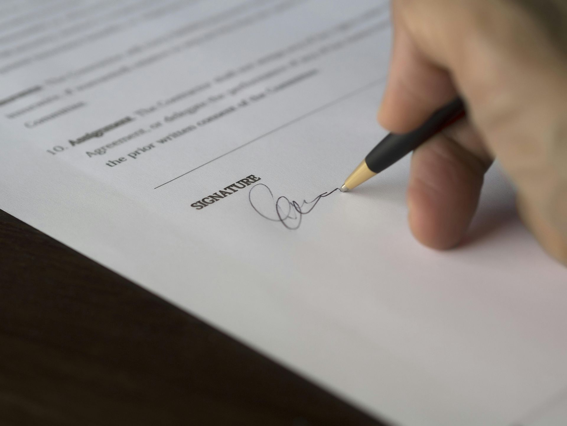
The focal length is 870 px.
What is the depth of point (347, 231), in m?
0.277
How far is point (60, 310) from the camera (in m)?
0.254
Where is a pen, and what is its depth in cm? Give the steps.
Location: (403, 144)
Opposite edges: (340, 187), (462, 103)
Span in the image = sqrt((462 - 340)^2 + (187 - 103)^2) = 148 px
Real span ≈ 4.8 cm
Distance = focal length * real span / span in the image = 870 * 4.8 / 148 = 28.2 cm
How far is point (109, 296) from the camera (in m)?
0.257
